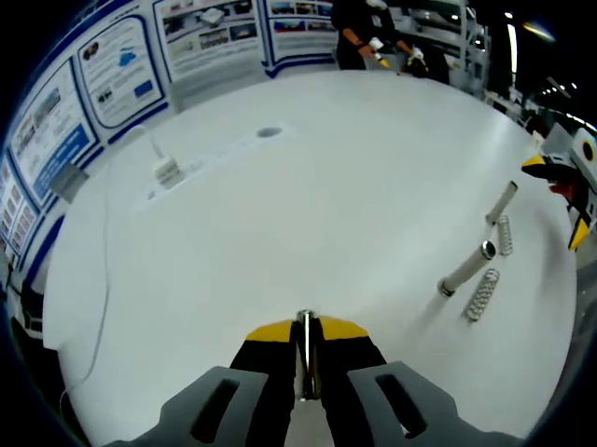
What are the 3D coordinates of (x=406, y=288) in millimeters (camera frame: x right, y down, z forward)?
(77, 45, 127)

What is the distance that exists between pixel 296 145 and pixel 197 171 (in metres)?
0.148

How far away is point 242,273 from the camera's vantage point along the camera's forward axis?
0.148 meters

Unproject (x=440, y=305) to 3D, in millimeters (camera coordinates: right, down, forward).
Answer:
(104, 59, 113)

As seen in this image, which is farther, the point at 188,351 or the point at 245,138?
the point at 245,138

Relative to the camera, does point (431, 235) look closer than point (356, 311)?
No

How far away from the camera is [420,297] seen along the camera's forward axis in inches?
4.76

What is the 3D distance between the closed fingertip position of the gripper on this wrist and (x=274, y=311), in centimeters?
2.5

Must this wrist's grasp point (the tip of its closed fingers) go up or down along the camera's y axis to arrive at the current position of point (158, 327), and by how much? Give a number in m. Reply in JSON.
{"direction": "down", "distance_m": 0.026}

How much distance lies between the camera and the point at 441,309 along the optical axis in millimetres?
111

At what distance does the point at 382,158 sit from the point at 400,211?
9.3 cm

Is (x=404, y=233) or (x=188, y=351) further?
(x=404, y=233)

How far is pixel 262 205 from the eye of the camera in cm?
19.2

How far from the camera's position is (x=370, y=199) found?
7.24 inches

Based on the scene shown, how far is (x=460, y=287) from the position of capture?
0.118 metres

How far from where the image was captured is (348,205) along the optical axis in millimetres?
182

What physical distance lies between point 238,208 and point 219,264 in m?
0.064

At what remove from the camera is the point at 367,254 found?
0.148m

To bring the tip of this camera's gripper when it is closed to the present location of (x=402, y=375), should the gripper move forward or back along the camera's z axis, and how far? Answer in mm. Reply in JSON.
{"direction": "back", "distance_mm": 68}

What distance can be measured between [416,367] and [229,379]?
4.57 inches

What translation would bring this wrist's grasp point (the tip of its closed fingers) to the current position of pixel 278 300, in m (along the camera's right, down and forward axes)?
(-0.020, -0.007, 0.017)

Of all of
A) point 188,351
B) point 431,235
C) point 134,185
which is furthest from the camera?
point 134,185

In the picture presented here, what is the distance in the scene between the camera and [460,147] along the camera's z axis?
9.87 inches

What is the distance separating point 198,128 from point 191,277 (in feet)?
1.285

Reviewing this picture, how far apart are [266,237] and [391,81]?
90.6 cm

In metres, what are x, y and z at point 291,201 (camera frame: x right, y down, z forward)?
(-0.010, -0.026, 0.192)

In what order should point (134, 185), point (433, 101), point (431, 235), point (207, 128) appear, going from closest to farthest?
point (431, 235) < point (134, 185) < point (207, 128) < point (433, 101)
